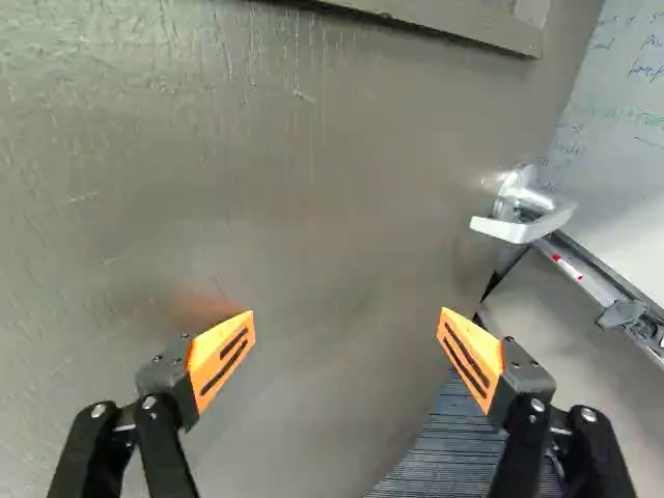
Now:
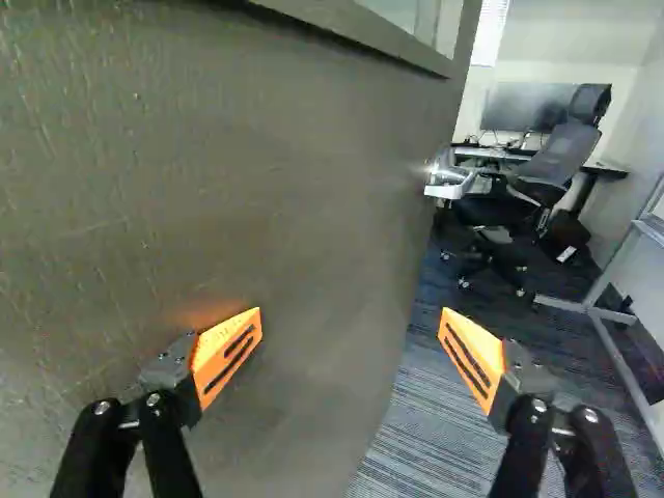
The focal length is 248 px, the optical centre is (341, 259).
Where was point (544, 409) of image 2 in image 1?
on the gripper
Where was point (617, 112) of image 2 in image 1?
hidden
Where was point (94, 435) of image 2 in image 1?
on the gripper
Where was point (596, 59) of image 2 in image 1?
hidden
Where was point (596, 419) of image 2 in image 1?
on the gripper
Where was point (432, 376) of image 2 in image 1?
hidden
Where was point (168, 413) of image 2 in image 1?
on the gripper
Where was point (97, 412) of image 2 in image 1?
on the gripper
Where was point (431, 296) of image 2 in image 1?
hidden
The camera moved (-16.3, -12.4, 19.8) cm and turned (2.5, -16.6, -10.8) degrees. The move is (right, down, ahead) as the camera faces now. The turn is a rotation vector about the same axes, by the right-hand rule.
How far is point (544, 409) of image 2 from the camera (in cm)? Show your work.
In image 1: it moves with the camera, so can't triangulate
Estimated depth ≈ 10.3 cm
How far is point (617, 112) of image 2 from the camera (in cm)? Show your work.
In image 1: hidden, so can't triangulate
Estimated depth ≈ 194.6 cm
